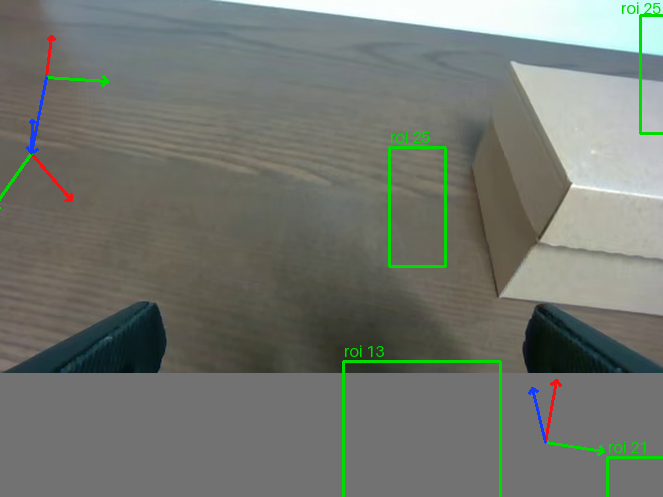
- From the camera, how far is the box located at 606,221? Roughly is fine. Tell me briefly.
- About 19 cm.
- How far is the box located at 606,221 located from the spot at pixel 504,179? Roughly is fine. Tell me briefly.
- I get 8 cm.
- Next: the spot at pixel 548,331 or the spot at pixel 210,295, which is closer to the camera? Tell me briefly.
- The spot at pixel 548,331, by the look of it.
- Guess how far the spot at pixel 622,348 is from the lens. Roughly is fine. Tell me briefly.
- It's about 7 cm away.
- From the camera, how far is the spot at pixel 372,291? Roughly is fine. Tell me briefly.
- Maybe 26 cm.
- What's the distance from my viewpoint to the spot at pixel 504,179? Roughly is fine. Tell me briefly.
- Roughly 26 cm from the viewpoint.
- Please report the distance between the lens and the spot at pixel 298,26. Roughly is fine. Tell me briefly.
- I'd estimate 54 cm.
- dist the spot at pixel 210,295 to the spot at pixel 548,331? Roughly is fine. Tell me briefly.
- Looks like 21 cm.
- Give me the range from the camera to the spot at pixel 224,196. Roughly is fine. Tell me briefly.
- About 31 cm.
